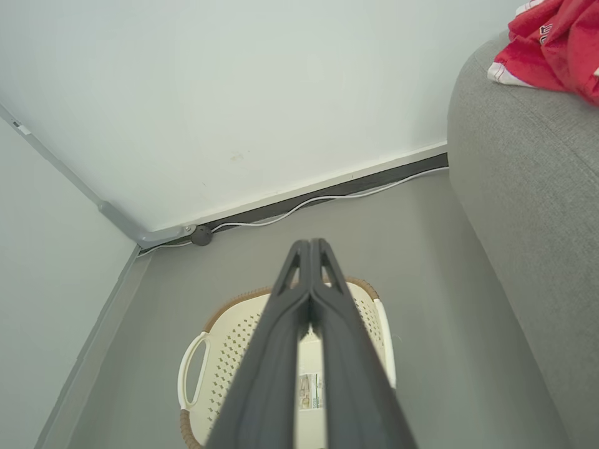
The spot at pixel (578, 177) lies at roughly 21.4cm from the camera.
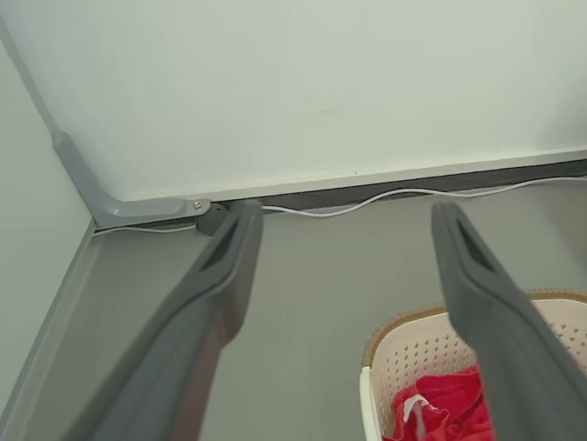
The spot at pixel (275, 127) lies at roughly 65.8cm from the camera.
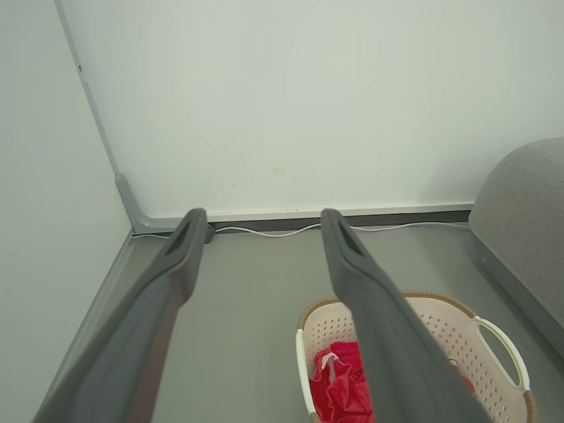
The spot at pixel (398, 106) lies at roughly 65.0cm from the camera.
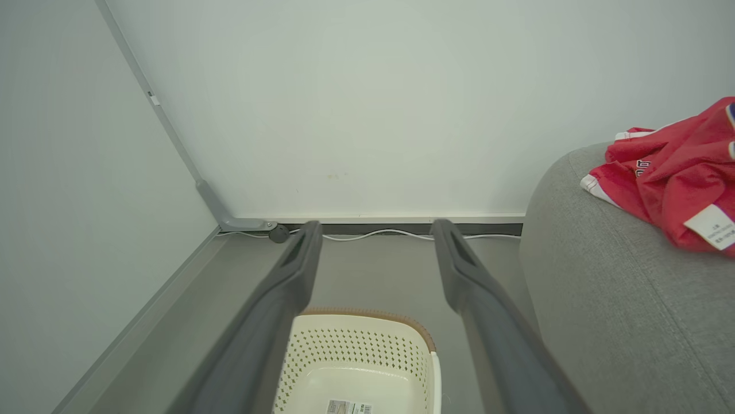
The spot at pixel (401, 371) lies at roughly 46.8cm from the camera.
